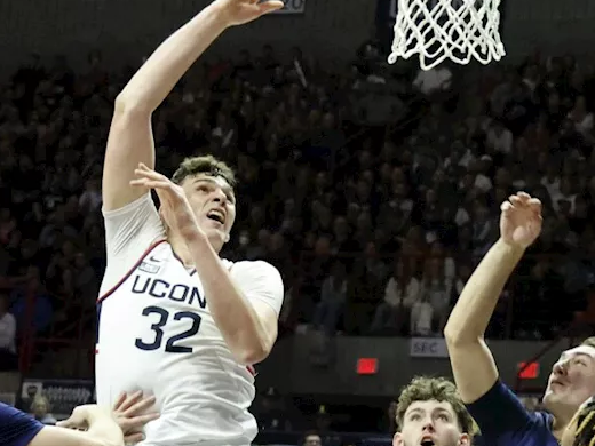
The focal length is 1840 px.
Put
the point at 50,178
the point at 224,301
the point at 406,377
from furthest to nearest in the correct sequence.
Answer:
the point at 50,178 → the point at 406,377 → the point at 224,301

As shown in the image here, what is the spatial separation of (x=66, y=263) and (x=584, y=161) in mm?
6227

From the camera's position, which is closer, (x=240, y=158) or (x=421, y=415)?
(x=421, y=415)

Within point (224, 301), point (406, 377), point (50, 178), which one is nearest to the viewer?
point (224, 301)

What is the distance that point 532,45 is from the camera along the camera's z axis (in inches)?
959

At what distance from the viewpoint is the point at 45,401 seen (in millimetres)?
18180

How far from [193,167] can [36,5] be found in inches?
866

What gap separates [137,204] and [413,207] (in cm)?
1549

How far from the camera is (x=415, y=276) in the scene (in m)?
20.4

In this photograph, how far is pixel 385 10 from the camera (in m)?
24.9

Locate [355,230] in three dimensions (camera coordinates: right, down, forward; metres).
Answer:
(0.67, 0.09, 21.47)

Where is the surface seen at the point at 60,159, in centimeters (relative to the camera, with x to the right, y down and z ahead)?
(-310, -83, 2410)

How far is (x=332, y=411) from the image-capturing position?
20442 millimetres

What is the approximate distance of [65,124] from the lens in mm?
24863

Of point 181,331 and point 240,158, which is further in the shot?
point 240,158

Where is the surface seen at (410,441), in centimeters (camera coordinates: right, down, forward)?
(40, 78, 652)

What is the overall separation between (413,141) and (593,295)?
417 cm

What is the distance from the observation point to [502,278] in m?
5.63

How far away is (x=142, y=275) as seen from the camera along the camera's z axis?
19.7 ft

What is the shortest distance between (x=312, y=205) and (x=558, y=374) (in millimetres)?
16095

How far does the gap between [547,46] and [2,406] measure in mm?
19649

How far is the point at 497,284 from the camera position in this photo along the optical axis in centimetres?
568
